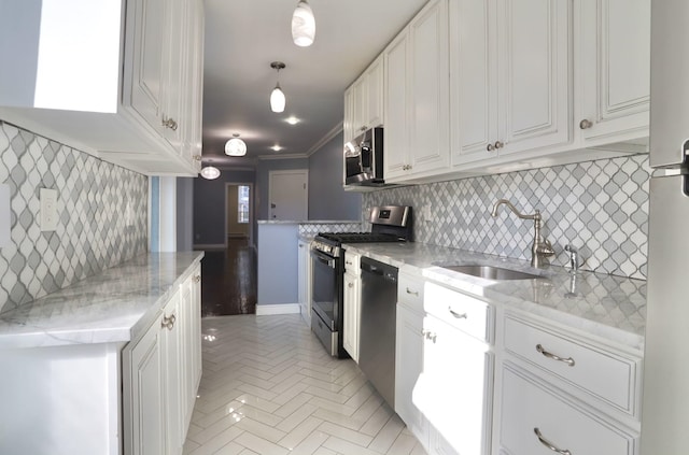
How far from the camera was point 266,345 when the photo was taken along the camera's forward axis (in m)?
3.22

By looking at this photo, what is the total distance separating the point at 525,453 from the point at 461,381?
351mm

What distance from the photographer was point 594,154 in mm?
1396

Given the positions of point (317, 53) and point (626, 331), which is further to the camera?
point (317, 53)

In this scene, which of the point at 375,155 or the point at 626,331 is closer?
the point at 626,331

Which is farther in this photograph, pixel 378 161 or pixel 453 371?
pixel 378 161

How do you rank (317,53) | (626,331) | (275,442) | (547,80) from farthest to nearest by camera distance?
1. (317,53)
2. (275,442)
3. (547,80)
4. (626,331)

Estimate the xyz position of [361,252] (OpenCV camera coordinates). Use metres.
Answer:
(0.11, 0.16, 2.44)

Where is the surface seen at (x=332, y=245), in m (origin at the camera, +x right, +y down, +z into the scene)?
(-0.10, 0.14, 2.94)

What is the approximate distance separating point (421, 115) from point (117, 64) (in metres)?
1.72

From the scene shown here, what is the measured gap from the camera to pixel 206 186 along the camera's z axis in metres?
11.1

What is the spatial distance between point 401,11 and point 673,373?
2245 mm

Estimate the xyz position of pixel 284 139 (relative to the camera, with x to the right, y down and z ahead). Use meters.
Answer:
(-1.03, -1.52, 6.43)

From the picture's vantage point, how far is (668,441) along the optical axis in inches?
25.2

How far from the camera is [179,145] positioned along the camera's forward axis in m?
1.67

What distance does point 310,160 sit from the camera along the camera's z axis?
26.1ft

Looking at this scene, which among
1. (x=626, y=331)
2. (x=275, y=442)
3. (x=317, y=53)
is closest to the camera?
(x=626, y=331)

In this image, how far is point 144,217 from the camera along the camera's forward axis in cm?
234

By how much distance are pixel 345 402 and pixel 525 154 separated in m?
1.71

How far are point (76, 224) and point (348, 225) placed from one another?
117 inches

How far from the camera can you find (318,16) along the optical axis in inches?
89.3

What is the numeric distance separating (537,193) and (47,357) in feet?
6.22

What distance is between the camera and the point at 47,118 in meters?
0.98
